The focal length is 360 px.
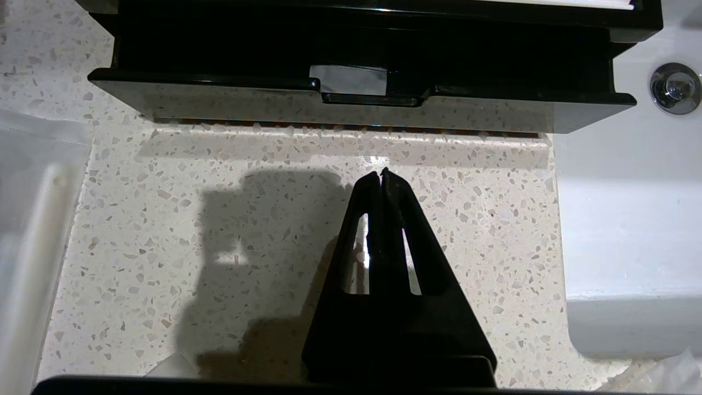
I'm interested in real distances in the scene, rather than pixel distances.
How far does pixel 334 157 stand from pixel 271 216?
0.147ft

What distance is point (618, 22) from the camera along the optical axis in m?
0.134

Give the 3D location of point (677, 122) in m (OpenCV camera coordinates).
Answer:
(0.338, -0.083, 0.368)

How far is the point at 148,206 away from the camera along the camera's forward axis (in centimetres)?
18.0

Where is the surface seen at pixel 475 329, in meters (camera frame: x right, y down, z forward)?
(0.025, 0.026, 0.072)

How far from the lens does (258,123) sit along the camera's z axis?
188 mm

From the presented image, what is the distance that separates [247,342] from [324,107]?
0.118m

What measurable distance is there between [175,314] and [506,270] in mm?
170

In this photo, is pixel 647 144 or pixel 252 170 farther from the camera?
pixel 647 144

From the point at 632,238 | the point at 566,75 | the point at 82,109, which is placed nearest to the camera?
the point at 566,75

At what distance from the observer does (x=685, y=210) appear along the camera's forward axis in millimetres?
348

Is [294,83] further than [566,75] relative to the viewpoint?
No

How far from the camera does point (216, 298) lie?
0.176m

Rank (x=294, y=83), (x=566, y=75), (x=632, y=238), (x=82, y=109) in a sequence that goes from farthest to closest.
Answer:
(x=632, y=238) > (x=82, y=109) > (x=566, y=75) > (x=294, y=83)

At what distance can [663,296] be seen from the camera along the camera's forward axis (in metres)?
0.322

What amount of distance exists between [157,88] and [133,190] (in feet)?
0.224

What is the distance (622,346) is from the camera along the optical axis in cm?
19.6

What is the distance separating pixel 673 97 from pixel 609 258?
0.193 metres

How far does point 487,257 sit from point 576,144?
0.234 metres

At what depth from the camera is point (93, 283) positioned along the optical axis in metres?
0.173

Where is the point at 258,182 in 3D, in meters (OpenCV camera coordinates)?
(-0.048, -0.010, 0.185)

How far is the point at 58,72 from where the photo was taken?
0.607ft

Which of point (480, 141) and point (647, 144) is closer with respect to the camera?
point (480, 141)
